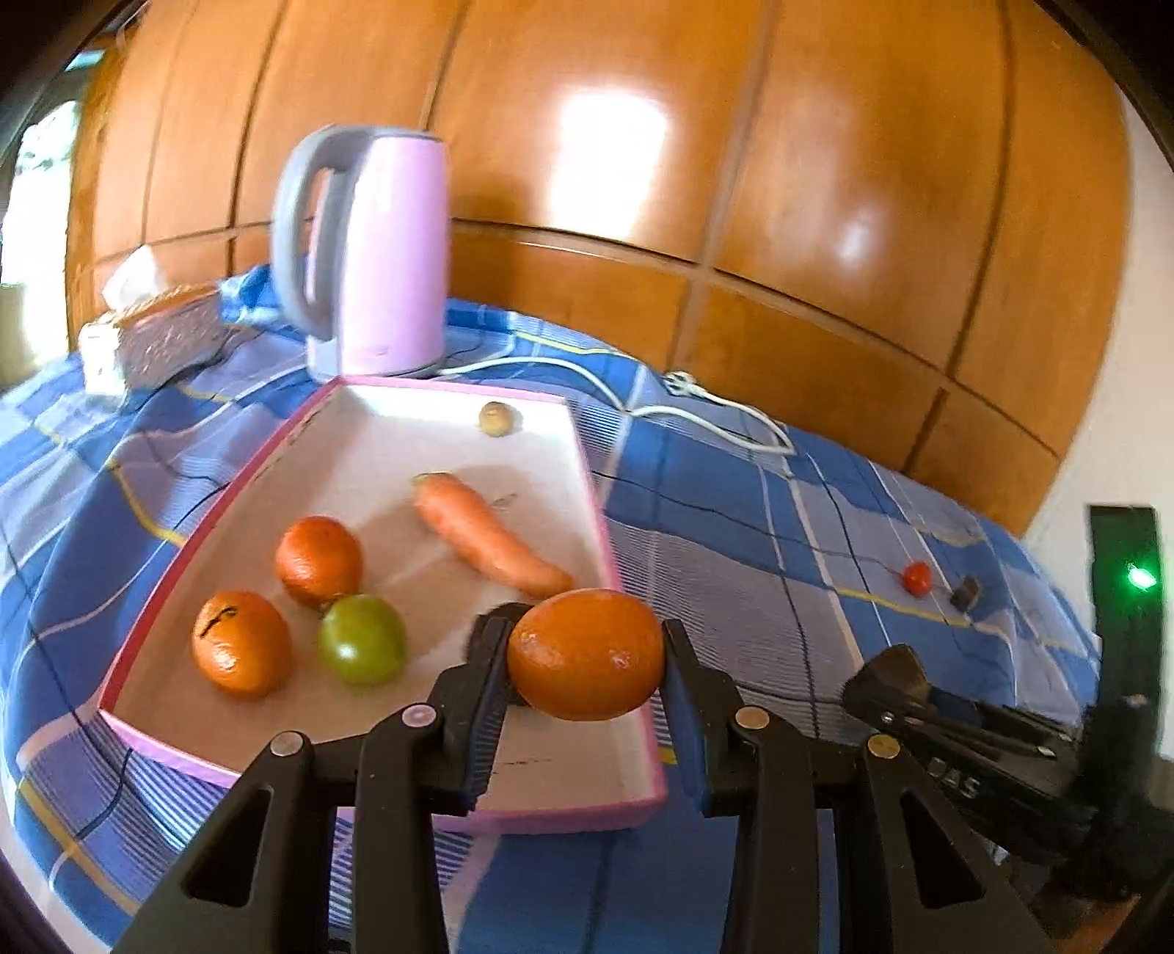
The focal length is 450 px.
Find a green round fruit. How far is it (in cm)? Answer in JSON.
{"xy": [362, 641], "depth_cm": 13.5}
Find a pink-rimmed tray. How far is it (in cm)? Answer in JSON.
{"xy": [235, 489], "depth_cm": 18.1}
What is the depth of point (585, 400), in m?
0.389
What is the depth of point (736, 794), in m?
0.060
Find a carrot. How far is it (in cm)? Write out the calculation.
Position in the image: (489, 534)
Edge pixels: (467, 564), (504, 523)
Apparent span = √((504 − 467)² + (564 − 523)²) = 55 px
Real span ≈ 2.6 cm
Depth = focal length × real span / apparent span = 450 × 2.6 / 55 = 21.3 cm
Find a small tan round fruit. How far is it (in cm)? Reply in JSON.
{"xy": [497, 419], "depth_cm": 32.2}
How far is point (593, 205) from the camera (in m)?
0.450
